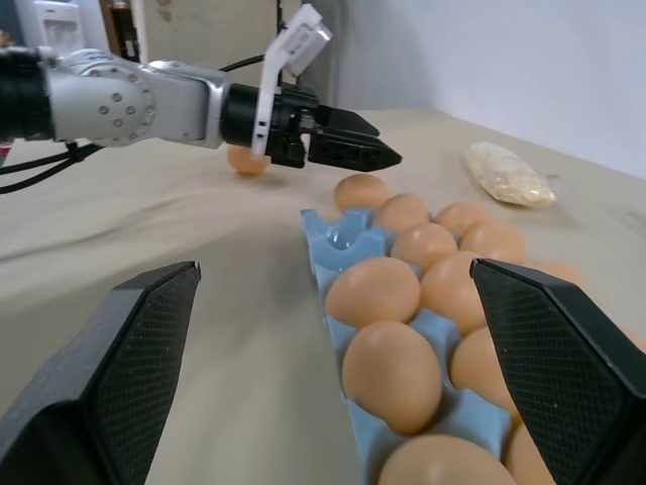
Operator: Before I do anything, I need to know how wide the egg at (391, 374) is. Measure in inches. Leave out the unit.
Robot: 1.7
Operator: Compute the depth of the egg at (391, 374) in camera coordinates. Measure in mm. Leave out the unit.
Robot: 161
